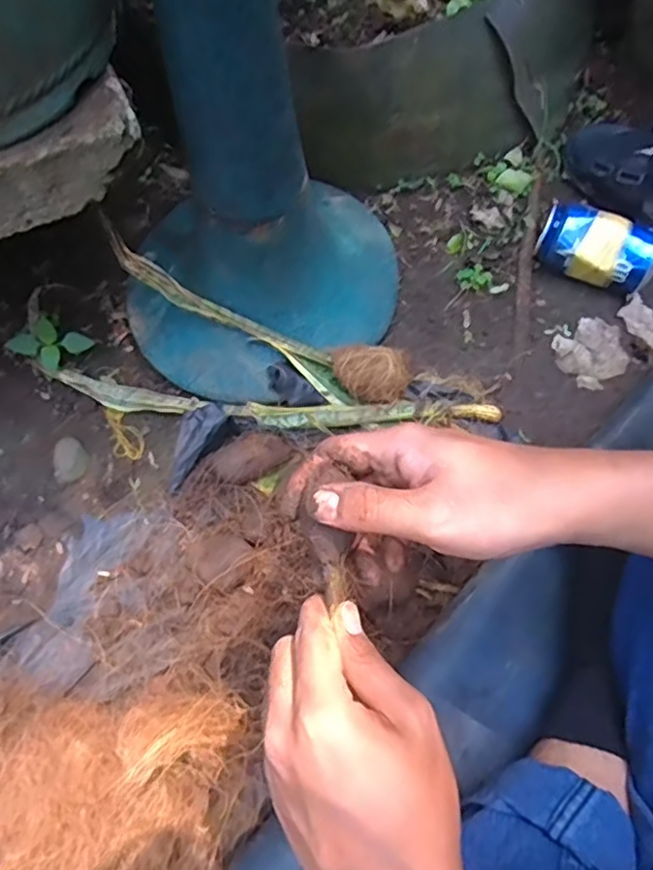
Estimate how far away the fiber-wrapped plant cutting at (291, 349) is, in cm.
59.2
